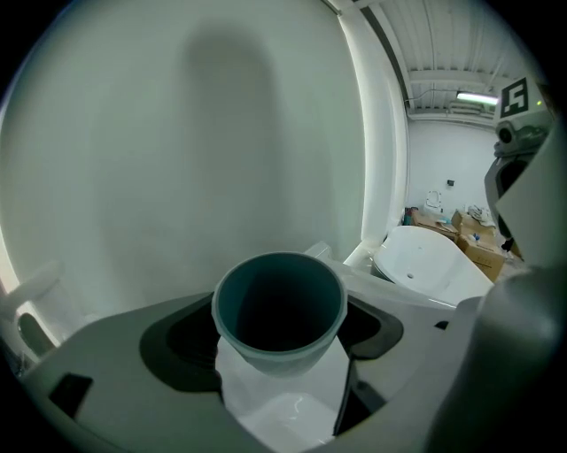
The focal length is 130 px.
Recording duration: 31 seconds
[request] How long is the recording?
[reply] The recording is 31 seconds long.
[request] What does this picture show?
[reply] A gripper holds a grey-green cup in front of a pale wall, with a white basin and cardboard boxes in the background.
[request] Where along the depth axis is the spot at (299, 296), counting from the camera?
[reply] Around 3.8in.
[request] Compute the depth of the spot at (277, 179) in camera coordinates.
[reply] Around 13.3in.
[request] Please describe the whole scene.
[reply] A wide-angle view looks past a grey gripper with a cup between its jaws, facing a plain pale surface. On the right there is a large white basin that looks like a bathtub, with cardboard boxes behind it. A light is on under the white ceiling, and part of a white device with a black square marker shows at the right edge.
[request] Check which of the spot at (365, 264) and the cup seen at (278, 304) is farther from the camera.
[reply] The spot at (365, 264).
[request] Distance of the cup seen at (278, 304) relative to the spot at (275, 247)?
[reply] Around 11.0in.
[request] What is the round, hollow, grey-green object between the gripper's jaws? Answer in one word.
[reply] Cup
